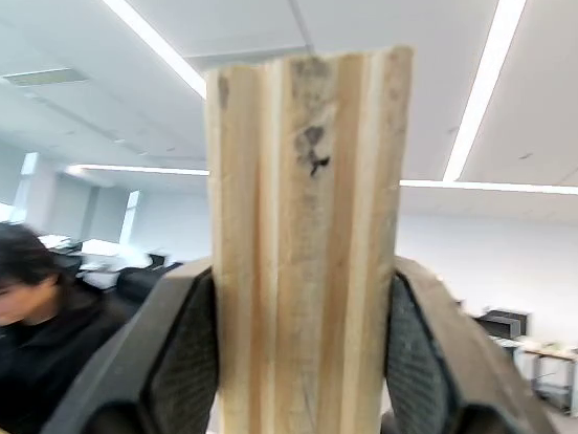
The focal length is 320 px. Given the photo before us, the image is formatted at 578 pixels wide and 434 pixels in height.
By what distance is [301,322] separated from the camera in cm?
7.4

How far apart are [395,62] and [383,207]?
0.099 feet

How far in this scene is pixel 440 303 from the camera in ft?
0.211

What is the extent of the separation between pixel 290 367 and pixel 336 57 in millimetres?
72

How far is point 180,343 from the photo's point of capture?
0.061 meters

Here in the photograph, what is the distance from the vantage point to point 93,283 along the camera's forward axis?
90.1 centimetres

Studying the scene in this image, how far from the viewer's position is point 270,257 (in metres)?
0.073

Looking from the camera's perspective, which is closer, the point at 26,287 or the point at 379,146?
the point at 379,146

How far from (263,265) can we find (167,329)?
0.080 feet

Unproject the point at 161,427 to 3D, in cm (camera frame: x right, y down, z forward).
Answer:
(-2.2, 3.7, 5.4)

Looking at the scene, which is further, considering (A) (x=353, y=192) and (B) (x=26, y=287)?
(B) (x=26, y=287)

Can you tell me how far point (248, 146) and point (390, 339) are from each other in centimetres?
5.7

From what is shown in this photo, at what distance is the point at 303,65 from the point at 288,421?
8.5cm

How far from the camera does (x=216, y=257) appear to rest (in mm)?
77

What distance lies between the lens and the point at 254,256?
0.246ft

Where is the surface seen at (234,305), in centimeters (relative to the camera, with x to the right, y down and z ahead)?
(-1.3, 2.2, 7.7)

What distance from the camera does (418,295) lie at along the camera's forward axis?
2.62 inches

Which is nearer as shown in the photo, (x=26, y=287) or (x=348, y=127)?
(x=348, y=127)

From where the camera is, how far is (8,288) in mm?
742

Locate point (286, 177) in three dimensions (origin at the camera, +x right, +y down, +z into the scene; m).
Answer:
(-0.001, -0.009, 0.071)
